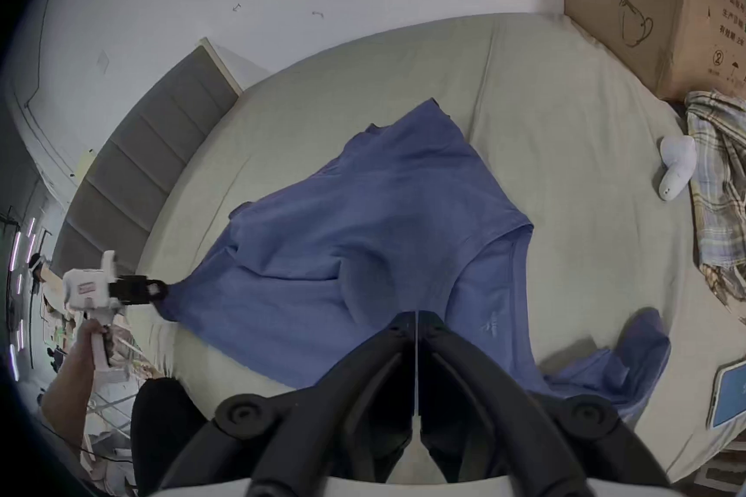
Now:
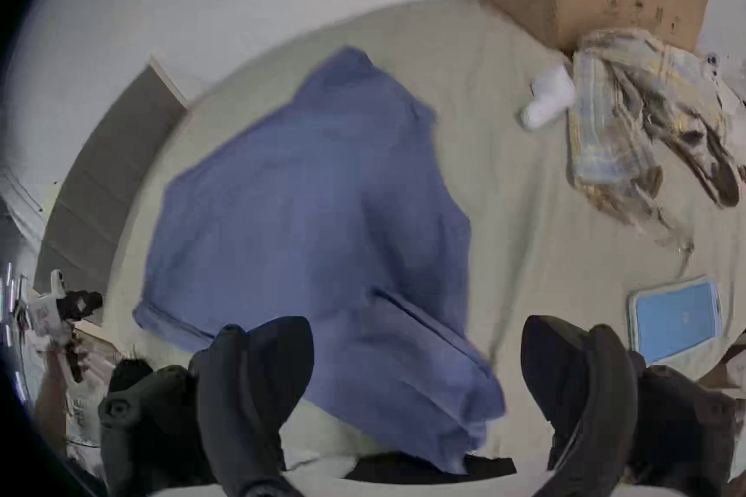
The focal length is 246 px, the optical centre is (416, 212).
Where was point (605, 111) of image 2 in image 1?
[717, 185]
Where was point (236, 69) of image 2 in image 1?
[300, 63]
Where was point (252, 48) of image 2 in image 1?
[320, 43]
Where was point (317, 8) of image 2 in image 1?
[397, 9]
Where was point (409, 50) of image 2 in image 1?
[522, 75]
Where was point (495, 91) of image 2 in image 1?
[628, 147]
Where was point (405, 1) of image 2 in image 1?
[492, 14]
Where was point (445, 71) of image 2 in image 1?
[572, 111]
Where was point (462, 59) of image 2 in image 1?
[584, 98]
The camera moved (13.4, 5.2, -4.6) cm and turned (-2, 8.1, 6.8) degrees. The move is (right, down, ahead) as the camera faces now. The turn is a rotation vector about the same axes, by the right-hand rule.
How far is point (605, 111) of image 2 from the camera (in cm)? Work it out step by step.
In image 1: (717, 185)
Lens distortion: too large to triangulate
Estimated depth ≈ 27.6 cm
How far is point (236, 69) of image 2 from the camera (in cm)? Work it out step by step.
In image 1: (300, 63)
Lens distortion: too large to triangulate
Estimated depth ≈ 82.3 cm
